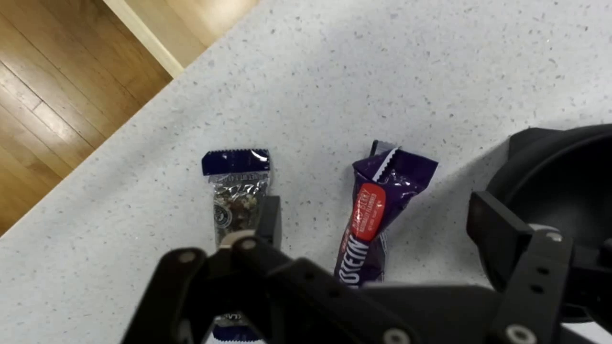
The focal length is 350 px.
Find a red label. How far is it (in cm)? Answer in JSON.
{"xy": [368, 208], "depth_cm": 22.1}
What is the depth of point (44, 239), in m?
0.266
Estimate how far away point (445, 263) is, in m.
0.269
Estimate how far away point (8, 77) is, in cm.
107.2
